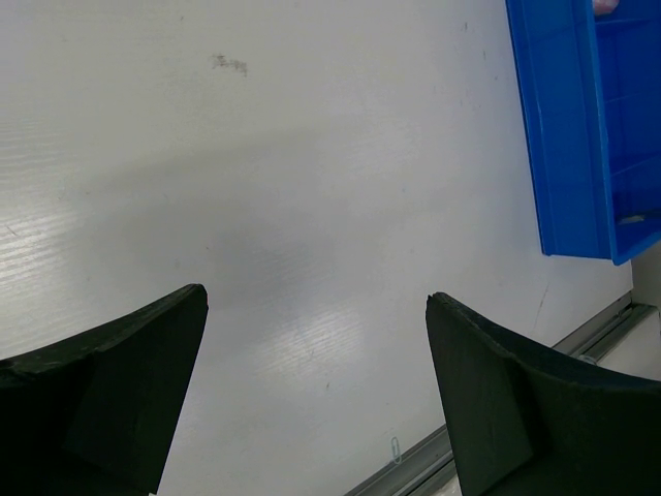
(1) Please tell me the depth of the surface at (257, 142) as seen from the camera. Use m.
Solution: ~0.314 meters
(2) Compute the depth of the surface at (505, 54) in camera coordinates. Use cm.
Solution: ~45.0 centimeters
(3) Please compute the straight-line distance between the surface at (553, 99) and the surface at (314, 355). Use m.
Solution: ~0.370 meters
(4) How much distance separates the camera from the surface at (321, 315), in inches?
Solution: ~13.8 inches
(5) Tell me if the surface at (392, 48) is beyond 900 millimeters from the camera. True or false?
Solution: False
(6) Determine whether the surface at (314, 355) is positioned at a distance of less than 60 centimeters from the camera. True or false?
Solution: True
